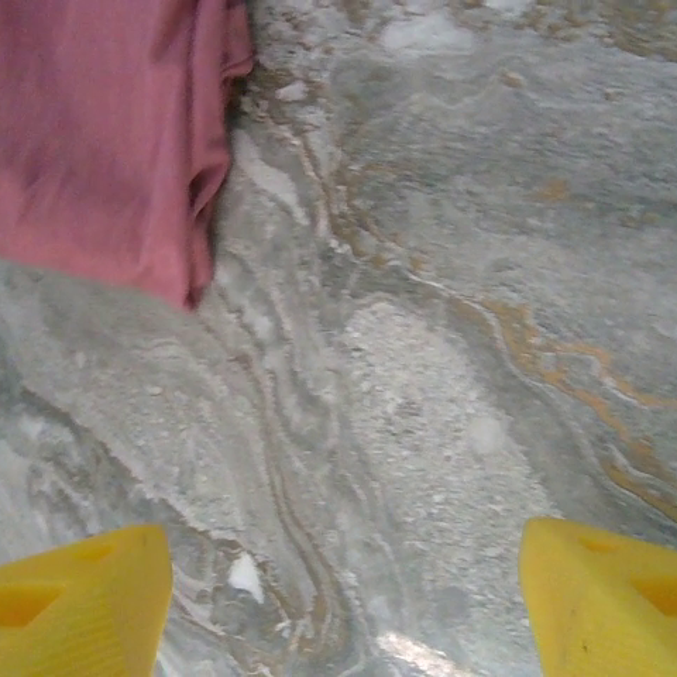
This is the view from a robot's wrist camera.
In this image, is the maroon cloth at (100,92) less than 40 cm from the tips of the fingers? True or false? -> true
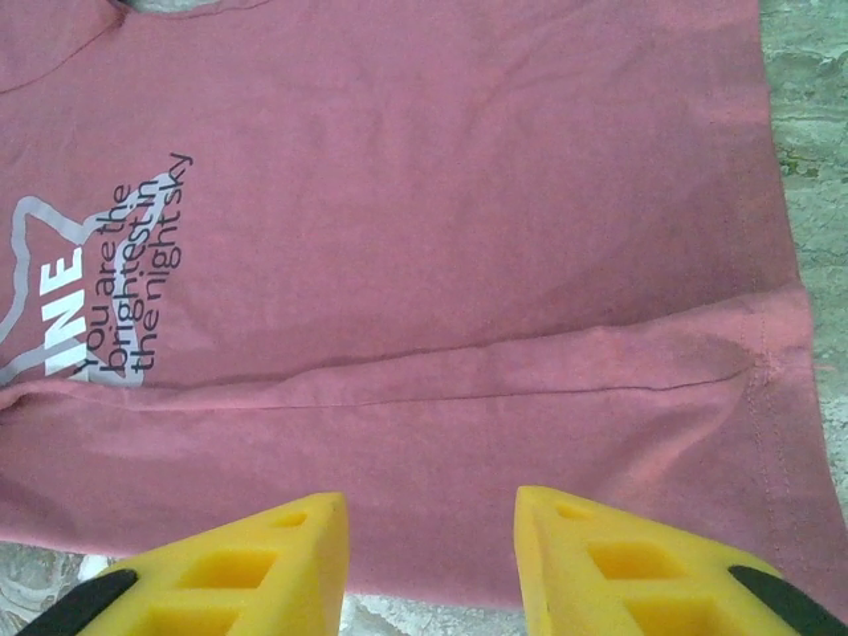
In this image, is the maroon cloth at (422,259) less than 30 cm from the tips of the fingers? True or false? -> true
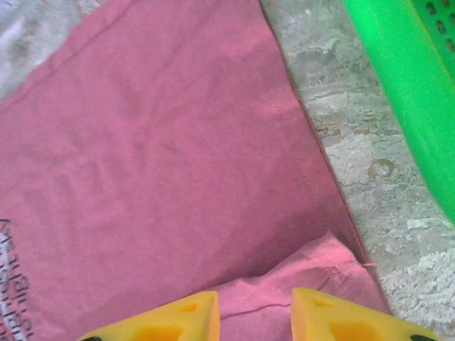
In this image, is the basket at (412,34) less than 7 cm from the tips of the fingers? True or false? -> false
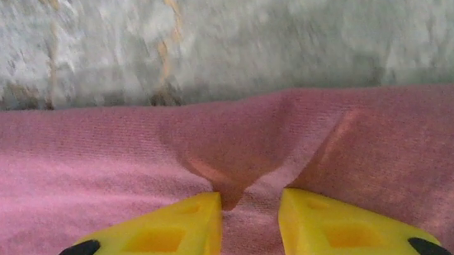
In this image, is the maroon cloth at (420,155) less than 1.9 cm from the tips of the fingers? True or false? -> false
